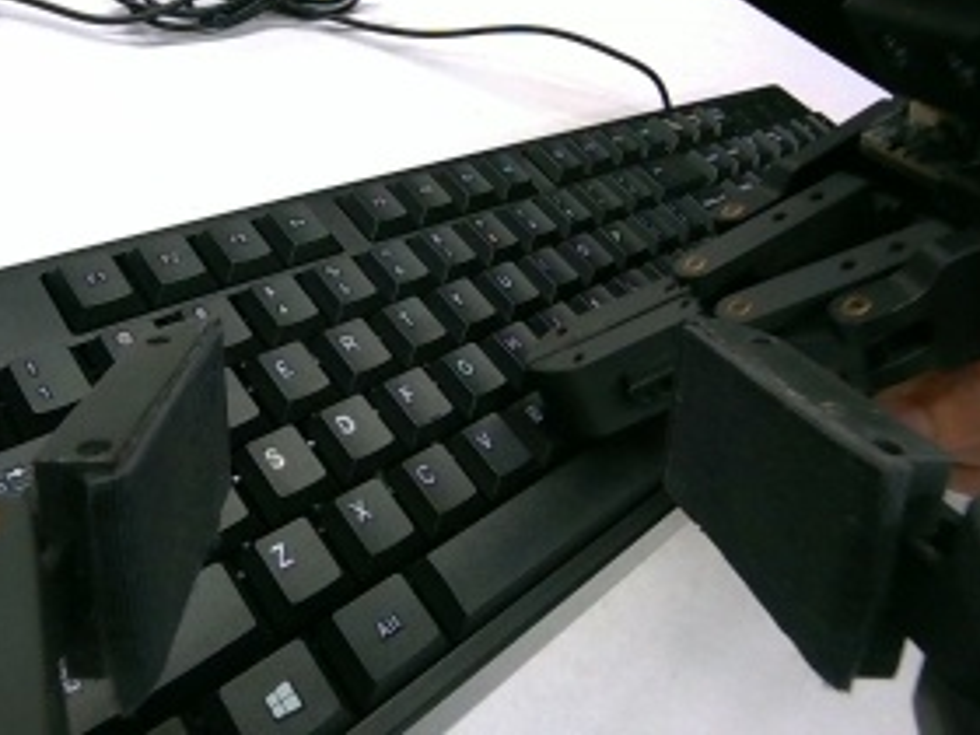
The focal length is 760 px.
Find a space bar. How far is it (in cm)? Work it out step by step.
Pixel: (505, 551)
Edge pixels: (518, 496), (564, 558)
Apparent size = √((564 - 518)² + (558 - 496)²) = 77 px
Physical size ≈ 1.6 cm
Depth = focal length × physical size / apparent size = 760 × 1.6 / 77 = 15.8 cm
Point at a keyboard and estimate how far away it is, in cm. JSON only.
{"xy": [428, 516], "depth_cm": 16.3}
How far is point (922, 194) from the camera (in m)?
0.164
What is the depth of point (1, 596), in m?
0.062
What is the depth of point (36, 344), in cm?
16.2
